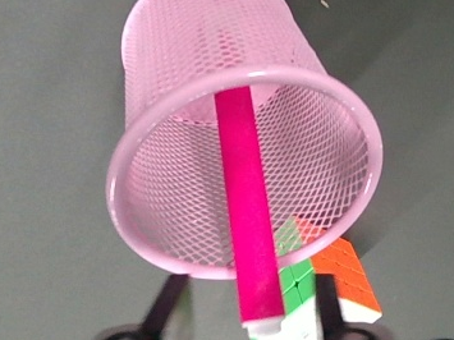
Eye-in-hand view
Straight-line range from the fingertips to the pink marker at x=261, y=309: 1.7 centimetres.
